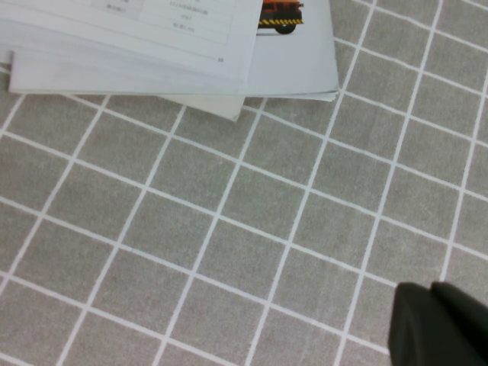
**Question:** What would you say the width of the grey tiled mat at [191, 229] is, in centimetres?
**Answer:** Looks like 4 centimetres.

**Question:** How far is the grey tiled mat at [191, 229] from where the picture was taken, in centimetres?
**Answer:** Depth: 29 centimetres.

